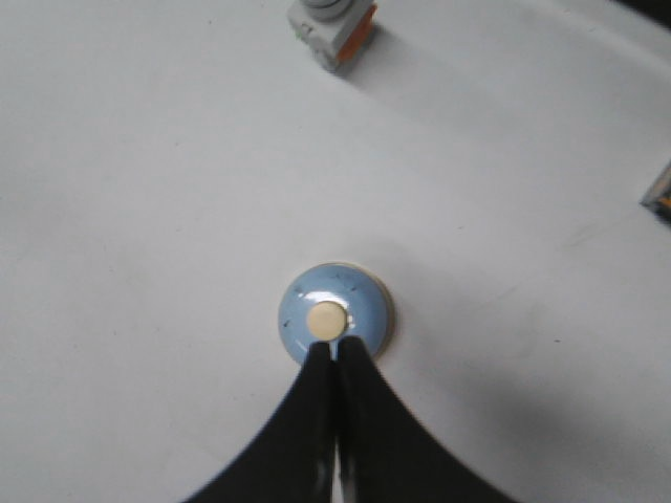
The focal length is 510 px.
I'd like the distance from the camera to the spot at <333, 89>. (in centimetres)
Along the camera's viewing axis, the spot at <333, 89> is 29.2cm out.
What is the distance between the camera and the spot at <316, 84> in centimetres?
The distance from the camera to the spot at <316, 84> is 29.4cm.
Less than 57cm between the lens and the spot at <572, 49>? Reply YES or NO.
YES
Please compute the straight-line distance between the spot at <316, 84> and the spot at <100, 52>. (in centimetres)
Taking depth into account, the spot at <316, 84> and the spot at <100, 52> are 13.4cm apart.
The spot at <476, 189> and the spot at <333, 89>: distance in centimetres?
Measured point to point, the spot at <476, 189> and the spot at <333, 89> are 9.8cm apart.
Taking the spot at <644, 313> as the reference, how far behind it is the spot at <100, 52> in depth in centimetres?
The additional distance from the camera to the spot at <100, 52>, beyond the spot at <644, 313>, is 5.0cm.
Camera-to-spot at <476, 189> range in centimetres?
The z-distance from the camera to the spot at <476, 189> is 27.7cm.
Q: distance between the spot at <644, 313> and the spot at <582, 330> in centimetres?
In the real scene, the spot at <644, 313> and the spot at <582, 330> are separated by 3.1cm, point to point.
